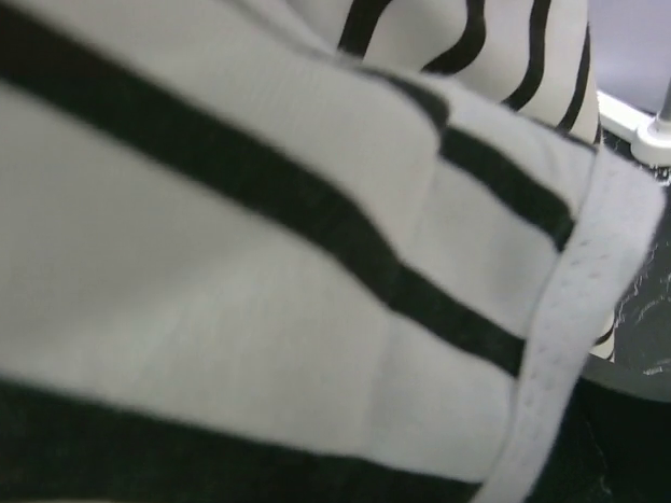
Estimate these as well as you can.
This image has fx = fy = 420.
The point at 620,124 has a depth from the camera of 0.499 m.
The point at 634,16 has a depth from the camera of 0.480 m.
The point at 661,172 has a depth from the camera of 0.467 m.
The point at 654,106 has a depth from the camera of 0.522 m.
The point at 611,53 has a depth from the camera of 0.526 m.
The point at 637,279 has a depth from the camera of 0.400 m.
